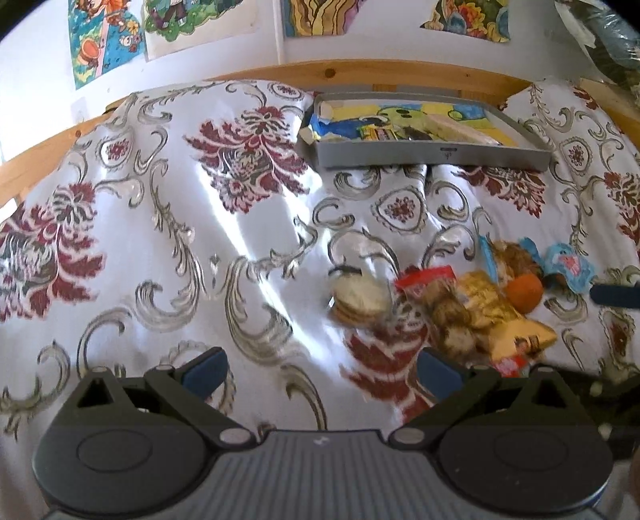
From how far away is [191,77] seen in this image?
1.644ft

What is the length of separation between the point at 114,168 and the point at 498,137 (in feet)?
1.952

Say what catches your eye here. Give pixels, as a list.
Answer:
- satin cloth [256,256]

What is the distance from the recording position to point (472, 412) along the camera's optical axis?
0.225 feet

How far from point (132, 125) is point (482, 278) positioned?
1.515ft

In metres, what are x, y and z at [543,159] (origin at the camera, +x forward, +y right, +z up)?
(0.320, 0.325, 0.174)

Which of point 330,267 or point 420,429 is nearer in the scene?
point 420,429

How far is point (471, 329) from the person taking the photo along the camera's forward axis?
21.7cm

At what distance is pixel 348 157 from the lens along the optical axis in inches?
13.73

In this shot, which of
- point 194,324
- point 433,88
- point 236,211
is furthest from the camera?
point 433,88

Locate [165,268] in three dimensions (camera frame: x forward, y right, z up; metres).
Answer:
(0.245, -0.143, 0.008)

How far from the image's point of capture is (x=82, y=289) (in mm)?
188

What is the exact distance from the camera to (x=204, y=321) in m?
0.221

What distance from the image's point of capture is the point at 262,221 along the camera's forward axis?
11.30 inches

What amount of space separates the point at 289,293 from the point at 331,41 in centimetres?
55.8

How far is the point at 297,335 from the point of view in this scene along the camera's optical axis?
0.203 m

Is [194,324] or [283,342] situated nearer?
[283,342]

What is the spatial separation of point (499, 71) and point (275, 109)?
0.566 meters
